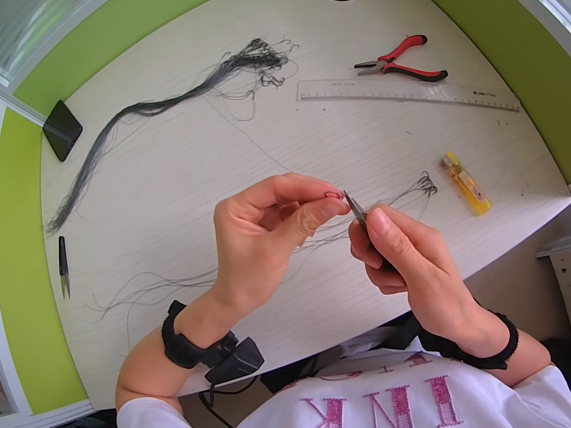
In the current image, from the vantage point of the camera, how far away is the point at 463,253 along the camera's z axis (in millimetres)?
279

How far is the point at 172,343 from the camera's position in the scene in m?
0.23

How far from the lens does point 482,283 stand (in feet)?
3.07

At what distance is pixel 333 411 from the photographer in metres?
0.21

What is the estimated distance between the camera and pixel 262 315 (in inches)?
12.24

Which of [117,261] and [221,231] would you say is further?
[117,261]

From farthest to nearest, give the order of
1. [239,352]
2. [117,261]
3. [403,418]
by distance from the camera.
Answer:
[117,261]
[239,352]
[403,418]

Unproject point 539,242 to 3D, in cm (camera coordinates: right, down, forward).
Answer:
(103.8, 12.2, 88.3)

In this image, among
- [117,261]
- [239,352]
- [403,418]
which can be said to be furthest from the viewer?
[117,261]

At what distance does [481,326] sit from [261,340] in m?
0.23

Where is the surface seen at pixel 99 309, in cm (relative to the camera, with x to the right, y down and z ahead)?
(-27.8, 13.8, 35.8)

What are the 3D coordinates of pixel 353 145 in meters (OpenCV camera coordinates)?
(0.078, -0.080, 0.330)

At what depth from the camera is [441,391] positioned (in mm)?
186

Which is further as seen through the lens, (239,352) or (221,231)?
(239,352)

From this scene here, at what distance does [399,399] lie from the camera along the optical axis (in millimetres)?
198

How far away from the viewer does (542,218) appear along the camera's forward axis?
26.3 cm

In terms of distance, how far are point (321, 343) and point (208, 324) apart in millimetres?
132

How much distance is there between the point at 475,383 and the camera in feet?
0.60

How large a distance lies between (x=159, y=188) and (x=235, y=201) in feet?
0.73

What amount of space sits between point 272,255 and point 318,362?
28.7 centimetres

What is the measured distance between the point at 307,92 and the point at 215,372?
343mm

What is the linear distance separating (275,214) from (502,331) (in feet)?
0.72
